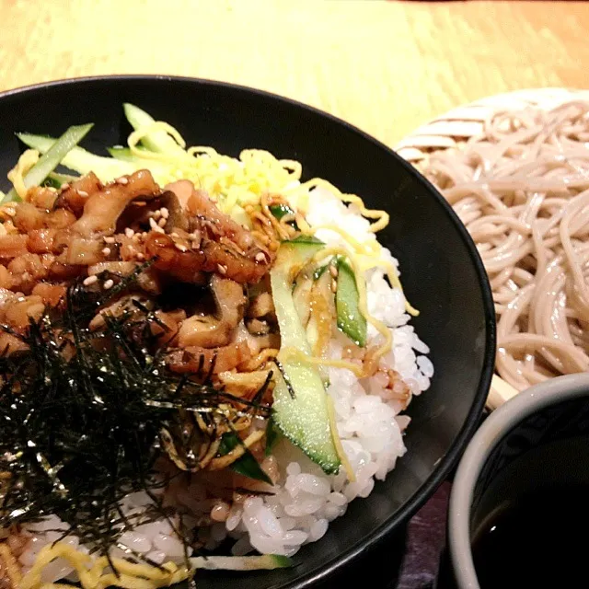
The actual distance between the spot at pixel [323, 344] and the cucumber slice near [295, 373] is close to 0.016m.
When the spot at pixel [260, 138] and the spot at pixel [323, 344] are compared by camera distance, the farther is the spot at pixel [260, 138].
Measured point to point, the spot at pixel [260, 138] and the spot at pixel [30, 362] are 0.123m apart.
